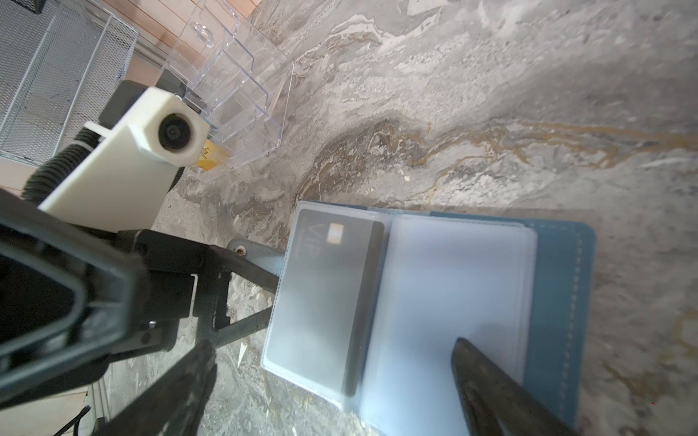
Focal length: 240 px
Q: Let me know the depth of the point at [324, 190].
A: I'd estimate 19.2cm.
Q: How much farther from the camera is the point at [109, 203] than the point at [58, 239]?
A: That's about 7.0cm.
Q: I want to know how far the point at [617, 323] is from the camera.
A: Looks like 8.0cm.
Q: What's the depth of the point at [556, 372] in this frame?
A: The depth is 8.1cm.
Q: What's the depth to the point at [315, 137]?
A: Maybe 21.8cm.
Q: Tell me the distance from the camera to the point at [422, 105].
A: Roughly 15.1cm.
